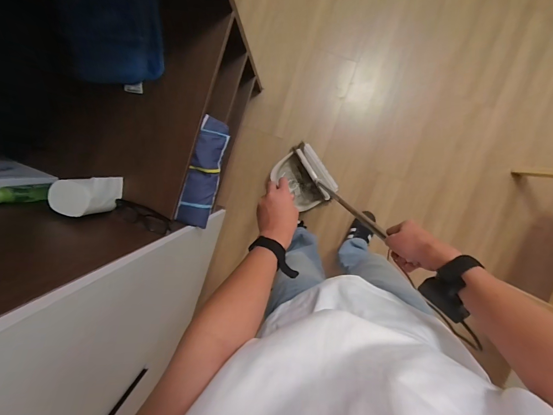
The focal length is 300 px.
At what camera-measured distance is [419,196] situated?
1.327 meters

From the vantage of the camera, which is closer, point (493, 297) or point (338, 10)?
point (493, 297)

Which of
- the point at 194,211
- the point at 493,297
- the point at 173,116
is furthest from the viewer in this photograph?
the point at 194,211

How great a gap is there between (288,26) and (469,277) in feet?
4.174

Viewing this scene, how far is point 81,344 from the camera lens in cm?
39.6

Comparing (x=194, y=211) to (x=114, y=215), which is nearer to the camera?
(x=114, y=215)

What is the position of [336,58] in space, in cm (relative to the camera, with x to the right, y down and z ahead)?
(25.4, -63.5, 128.0)

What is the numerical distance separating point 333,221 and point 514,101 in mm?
901

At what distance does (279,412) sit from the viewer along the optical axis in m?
0.243

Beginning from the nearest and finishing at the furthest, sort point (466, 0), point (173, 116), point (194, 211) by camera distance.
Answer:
1. point (173, 116)
2. point (194, 211)
3. point (466, 0)

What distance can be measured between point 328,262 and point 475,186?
2.344 ft

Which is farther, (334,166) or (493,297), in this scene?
(334,166)

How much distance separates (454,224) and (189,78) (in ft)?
4.043

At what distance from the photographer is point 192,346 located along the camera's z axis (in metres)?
0.320

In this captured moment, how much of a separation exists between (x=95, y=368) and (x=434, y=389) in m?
0.416

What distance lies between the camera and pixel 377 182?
1.357 meters

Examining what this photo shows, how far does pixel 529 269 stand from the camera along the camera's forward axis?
4.190ft

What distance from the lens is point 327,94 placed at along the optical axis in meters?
1.314

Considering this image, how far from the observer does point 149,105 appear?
0.713 m

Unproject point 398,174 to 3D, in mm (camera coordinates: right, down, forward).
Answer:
(541, -147, 1333)

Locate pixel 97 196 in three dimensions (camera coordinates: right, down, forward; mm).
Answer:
(-383, -24, 643)

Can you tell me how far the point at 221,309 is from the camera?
36.2 cm

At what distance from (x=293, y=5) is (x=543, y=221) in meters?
1.391
